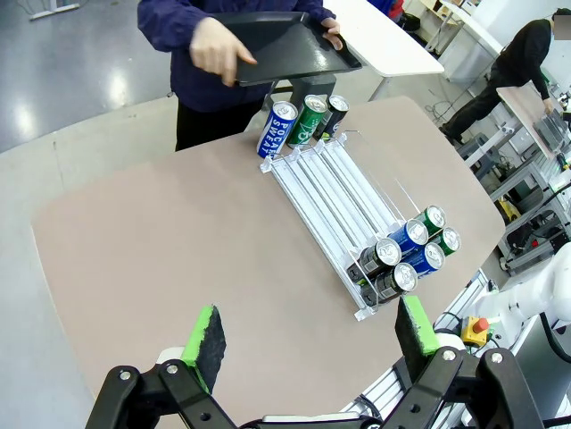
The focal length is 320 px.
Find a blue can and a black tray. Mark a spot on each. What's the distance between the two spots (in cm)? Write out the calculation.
Blue can: pixel (282, 116), depth ≈ 60.3 cm
Black tray: pixel (286, 42), depth ≈ 75.2 cm
Difference across the image ≈ 25.8 cm
Depth difference = 75.2 - 60.3 = 14.9 cm
Total distance = sqrt(difference across the image^2 + depth difference^2) = sqrt(25.8^2 + 14.9^2) = 29.8 cm
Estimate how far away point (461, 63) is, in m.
3.017
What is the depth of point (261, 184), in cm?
66.7
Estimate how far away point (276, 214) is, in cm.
64.6
